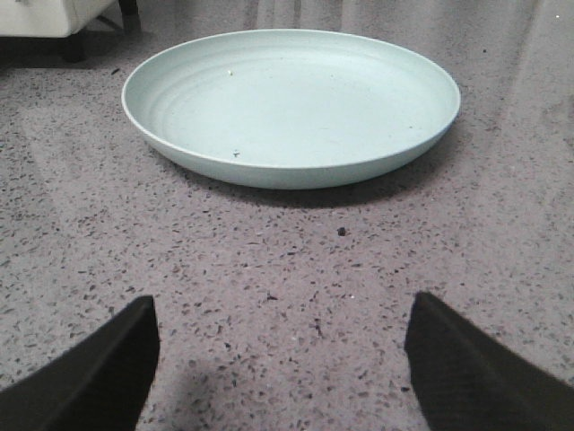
What depth would a depth sensor at the camera report for the pale green plate @ x=292, y=102?

About 0.304 m

From the camera's point of view, is the spot at pixel x=293, y=118 or the spot at pixel x=245, y=300 farther away?

The spot at pixel x=293, y=118

What depth does the camera see the spot at pixel x=537, y=156 at?

About 0.259 m

The spot at pixel x=48, y=91 is how far from the camera?

About 0.324 m

I need to know which of the spot at pixel x=213, y=130 and the spot at pixel x=122, y=268 is farther from the camera.

The spot at pixel x=213, y=130

